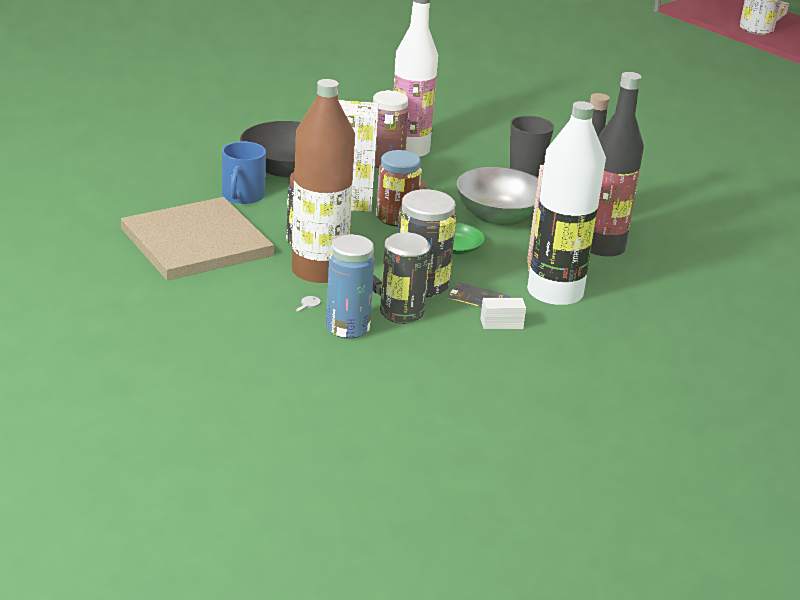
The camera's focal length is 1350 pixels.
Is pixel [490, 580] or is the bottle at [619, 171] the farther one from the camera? The bottle at [619, 171].
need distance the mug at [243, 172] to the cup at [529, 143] 0.50 m.
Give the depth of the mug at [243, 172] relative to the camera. 2.25 m.
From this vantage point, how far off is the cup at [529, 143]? 2.36 m.
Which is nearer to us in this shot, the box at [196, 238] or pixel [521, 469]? Pixel [521, 469].
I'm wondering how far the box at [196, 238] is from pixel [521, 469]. 0.70 m.
